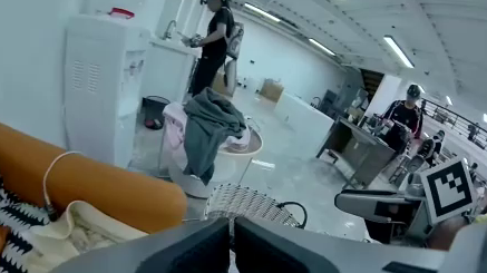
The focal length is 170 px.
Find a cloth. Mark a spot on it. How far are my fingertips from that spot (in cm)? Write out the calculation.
Where the fingertips would meet: at (242, 213), depth ≈ 11.0 cm
Cloth: at (214, 118), depth ≈ 75.7 cm
Forward = object depth - fingertip depth = 75.7 - 11.0 = 64.7 cm
Right of the fingertips ≈ -8.3 cm
Down from the fingertips ≈ -13.3 cm
Straight-line distance = √(forward² + right² + down²) = √(64.7² + (-8.3)² + (-13.3)²) = 66.6 cm
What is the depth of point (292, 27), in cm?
475.4
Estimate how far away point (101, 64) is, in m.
0.537
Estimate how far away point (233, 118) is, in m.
0.782
